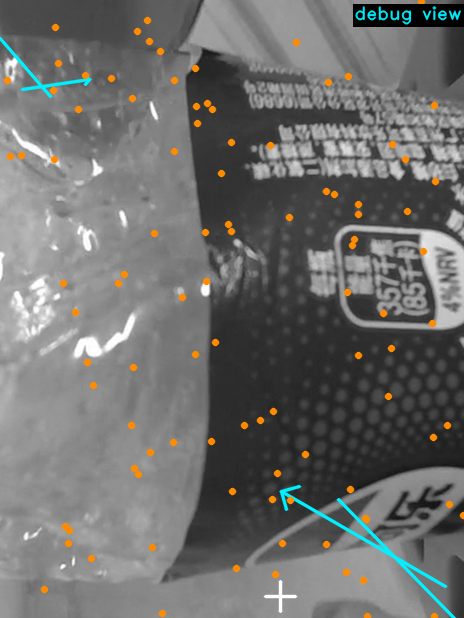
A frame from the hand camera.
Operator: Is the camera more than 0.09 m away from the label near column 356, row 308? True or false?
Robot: False
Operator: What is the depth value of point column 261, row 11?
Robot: 0.646 m
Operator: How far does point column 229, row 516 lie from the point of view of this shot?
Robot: 0.051 m
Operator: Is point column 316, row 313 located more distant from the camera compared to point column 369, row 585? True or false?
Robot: False
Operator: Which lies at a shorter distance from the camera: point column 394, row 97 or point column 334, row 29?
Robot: Point column 394, row 97
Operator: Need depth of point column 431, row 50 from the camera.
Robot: 0.071 m
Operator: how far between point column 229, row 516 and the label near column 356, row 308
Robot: 0.023 m
